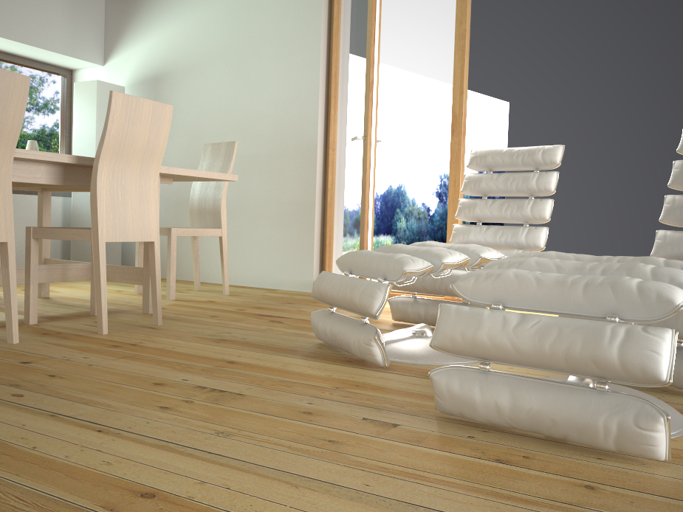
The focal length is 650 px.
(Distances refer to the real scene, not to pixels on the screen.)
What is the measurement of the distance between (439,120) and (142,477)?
87.2ft

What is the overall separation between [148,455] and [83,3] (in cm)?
505

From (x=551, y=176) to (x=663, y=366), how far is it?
2.26 meters

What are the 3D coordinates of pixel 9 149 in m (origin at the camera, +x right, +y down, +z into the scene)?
(-1.26, -0.40, 2.47)

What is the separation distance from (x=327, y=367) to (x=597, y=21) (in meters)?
2.81

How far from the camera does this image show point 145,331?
2.86 metres

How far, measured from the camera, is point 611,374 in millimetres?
1441

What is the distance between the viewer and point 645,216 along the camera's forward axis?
3725 millimetres

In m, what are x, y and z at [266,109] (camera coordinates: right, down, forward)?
(-0.55, -1.08, 4.80)

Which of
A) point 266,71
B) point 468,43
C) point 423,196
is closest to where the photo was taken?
point 468,43

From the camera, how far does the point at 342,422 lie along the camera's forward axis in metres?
1.66

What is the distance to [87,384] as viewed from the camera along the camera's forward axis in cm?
194

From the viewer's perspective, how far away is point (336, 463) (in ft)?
4.51

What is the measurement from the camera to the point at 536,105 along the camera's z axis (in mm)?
4002

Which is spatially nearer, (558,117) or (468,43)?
(558,117)

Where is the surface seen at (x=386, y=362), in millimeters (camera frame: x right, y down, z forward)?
(154, 365, 2248)

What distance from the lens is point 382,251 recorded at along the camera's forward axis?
2.73m

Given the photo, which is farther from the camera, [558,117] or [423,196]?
[423,196]

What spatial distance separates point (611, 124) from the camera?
380cm

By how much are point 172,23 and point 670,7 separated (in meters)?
3.60

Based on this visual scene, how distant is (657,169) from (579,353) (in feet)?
8.70

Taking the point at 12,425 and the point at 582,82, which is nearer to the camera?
the point at 12,425

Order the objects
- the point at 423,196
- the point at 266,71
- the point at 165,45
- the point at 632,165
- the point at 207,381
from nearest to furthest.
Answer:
the point at 207,381, the point at 632,165, the point at 266,71, the point at 165,45, the point at 423,196
